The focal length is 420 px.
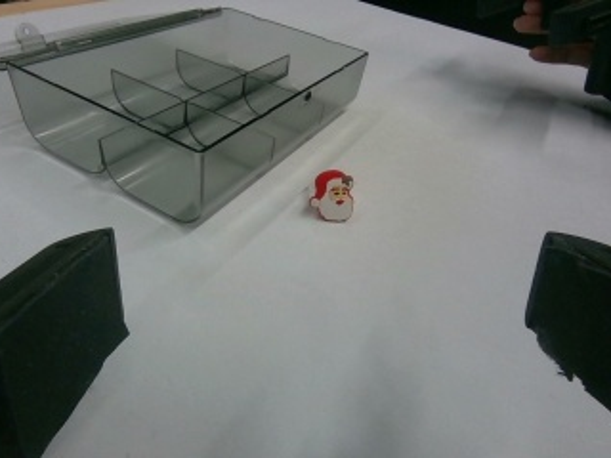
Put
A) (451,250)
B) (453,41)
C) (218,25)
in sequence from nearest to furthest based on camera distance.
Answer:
(451,250), (218,25), (453,41)

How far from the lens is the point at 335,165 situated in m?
0.260

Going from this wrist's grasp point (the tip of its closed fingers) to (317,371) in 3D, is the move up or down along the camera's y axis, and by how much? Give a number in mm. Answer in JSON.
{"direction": "down", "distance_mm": 45}

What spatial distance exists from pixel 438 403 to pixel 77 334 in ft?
0.420

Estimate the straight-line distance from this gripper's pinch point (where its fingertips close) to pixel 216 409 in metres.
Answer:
0.065

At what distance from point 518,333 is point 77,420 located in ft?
0.571

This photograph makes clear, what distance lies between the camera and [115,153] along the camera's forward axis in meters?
0.191

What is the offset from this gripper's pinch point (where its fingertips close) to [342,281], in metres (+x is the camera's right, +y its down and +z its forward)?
(0.013, 0.016, 0.074)

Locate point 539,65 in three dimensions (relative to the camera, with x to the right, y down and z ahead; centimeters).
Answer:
(27.3, -19.1, 49.7)

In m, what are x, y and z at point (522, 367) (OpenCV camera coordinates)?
(0.087, 0.056, 0.170)

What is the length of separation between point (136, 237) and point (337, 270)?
9.3 centimetres

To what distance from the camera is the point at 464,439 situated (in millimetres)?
143

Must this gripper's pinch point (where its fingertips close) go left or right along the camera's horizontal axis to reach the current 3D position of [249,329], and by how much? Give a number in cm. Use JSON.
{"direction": "left", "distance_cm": 2.6}

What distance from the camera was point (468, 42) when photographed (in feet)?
1.731

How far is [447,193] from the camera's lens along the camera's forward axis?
0.257 metres

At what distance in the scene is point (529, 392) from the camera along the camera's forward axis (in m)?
0.162

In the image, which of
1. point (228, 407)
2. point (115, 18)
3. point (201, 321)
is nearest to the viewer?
point (228, 407)

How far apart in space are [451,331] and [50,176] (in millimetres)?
207

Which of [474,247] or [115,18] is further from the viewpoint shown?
[115,18]

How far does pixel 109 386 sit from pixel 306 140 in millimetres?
187

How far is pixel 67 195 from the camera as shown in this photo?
0.649ft

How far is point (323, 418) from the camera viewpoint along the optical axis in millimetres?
139

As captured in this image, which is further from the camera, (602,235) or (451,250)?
(602,235)

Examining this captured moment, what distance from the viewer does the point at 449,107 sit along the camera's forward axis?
14.20 inches

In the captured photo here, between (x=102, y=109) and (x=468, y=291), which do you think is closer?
(x=102, y=109)

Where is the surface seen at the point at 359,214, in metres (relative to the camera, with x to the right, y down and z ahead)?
(0.029, -0.008, 0.227)

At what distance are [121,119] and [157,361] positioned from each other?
10.2 centimetres
